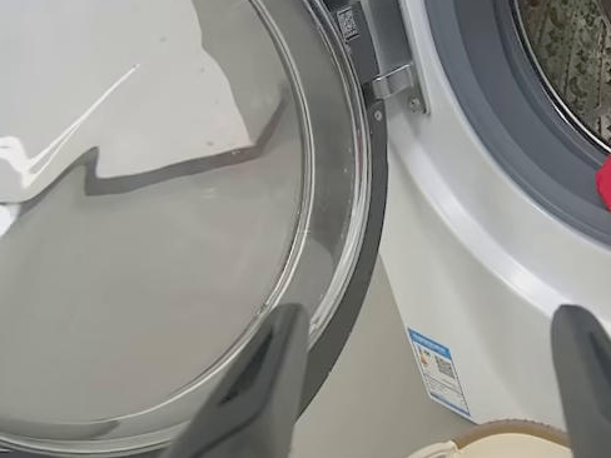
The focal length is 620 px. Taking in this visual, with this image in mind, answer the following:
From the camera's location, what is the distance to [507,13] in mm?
430

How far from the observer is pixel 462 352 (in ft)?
1.91

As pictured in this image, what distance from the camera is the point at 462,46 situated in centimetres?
40.9

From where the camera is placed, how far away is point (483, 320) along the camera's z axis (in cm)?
52.5

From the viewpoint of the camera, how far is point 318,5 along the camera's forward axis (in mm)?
388

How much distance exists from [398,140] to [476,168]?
2.92 inches

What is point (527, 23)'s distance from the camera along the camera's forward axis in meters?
0.44

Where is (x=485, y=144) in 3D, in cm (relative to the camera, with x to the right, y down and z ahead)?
(13.2, -6.1, 43.7)

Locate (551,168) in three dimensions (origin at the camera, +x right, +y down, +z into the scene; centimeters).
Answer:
(17.3, -4.2, 41.2)

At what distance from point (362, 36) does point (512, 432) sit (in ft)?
1.08

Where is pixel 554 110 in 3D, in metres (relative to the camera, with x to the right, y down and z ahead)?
(0.189, -0.090, 0.444)

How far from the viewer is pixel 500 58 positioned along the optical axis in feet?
1.40

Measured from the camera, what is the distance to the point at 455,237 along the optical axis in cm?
49.3

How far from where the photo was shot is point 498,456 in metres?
0.49
